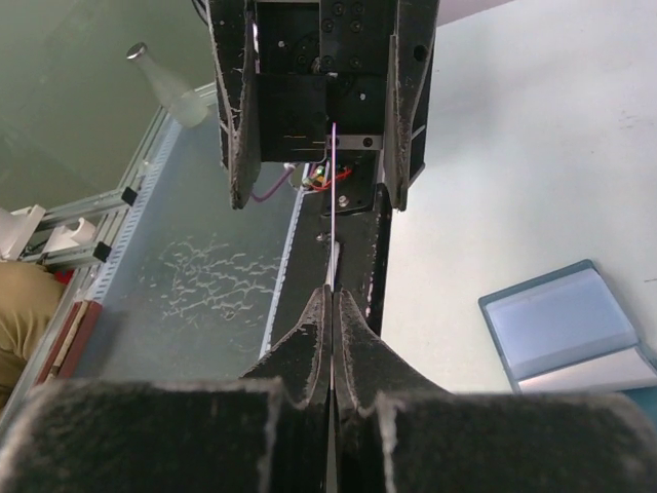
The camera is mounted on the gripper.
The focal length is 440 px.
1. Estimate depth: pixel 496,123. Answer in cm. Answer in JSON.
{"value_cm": 52.6}
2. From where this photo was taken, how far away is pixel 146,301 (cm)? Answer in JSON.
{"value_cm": 64.8}
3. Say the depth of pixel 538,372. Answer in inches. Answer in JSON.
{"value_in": 13.7}
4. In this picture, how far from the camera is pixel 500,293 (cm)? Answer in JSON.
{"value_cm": 40.7}
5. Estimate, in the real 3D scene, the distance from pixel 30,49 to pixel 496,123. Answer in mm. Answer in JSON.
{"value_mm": 1418}
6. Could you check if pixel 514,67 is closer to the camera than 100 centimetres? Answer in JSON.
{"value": true}
